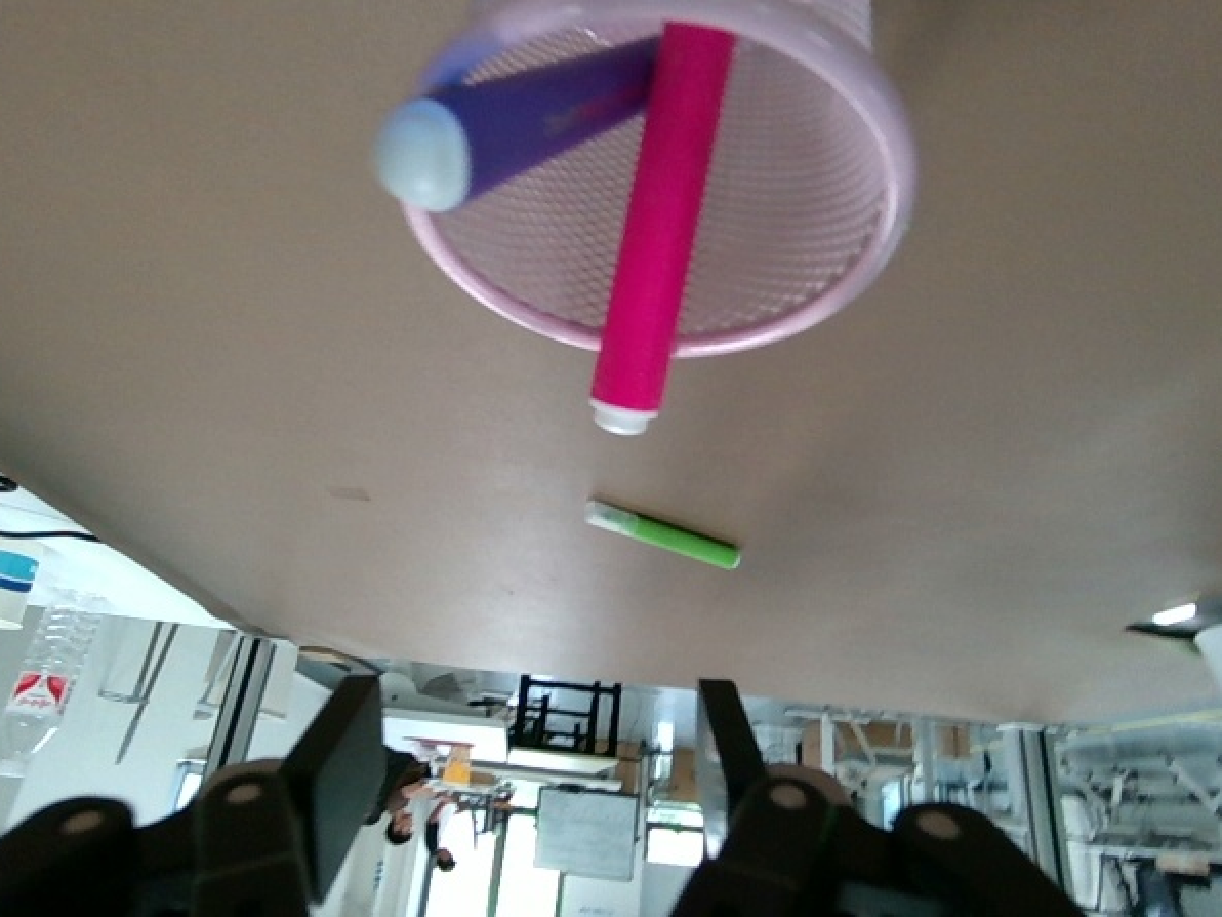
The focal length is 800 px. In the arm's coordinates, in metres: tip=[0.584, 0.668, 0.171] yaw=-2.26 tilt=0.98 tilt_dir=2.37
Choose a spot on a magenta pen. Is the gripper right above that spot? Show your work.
Magenta pen: at (659, 241)
Where the gripper would land: (625, 123)
Gap right in the picture ≈ 0.013 m
Gap up in the picture ≈ 0.051 m (measured in the arm's xy plane; from this camera angle, the point appears below the landing spot)
Picture right, in the arm's axes = (cos(yaw), sin(yaw)) = (cos(-2.26), sin(-2.26)) = (-0.636, -0.772)
Picture up, in the arm's axes = (-sin(yaw), cos(yaw)) = (0.772, -0.636)
Move = gap right * picture right + gap up * picture up = 0.013 * (-0.636, -0.772) + 0.051 * (0.772, -0.636) = (0.031, -0.042) m
Target = tip + move = (0.584, 0.668) + (0.031, -0.042) = (0.615, 0.626) m
Length of the move = sqrt(0.031^2 + (-0.042)^2) = 0.052 m
Lined up (within 0.02 m)? 0.052 >= 0.02, so no
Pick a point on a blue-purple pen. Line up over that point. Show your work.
Blue-purple pen: at (532, 117)
Where the gripper would land: (625, 123)
Gap right in the picture ≈ -0.008 m
Gap up in the picture ≈ 0.088 m
Picture right, in the arm's axes = (cos(yaw), sin(yaw)) = (cos(-2.26), sin(-2.26)) = (-0.636, -0.772)
Picture up, in the arm's axes = (-sin(yaw), cos(yaw)) = (0.772, -0.636)
Move = gap right * picture right + gap up * picture up = -0.008 * (-0.636, -0.772) + 0.088 * (0.772, -0.636) = (0.073, -0.050) m
Target = tip + move = (0.584, 0.668) + (0.073, -0.050) = (0.657, 0.618) m
Length of the move = sqrt(0.073^2 + (-0.050)^2) = 0.088 m
Lined up before moving (within 0.02 m)? 0.088 >= 0.02, so no
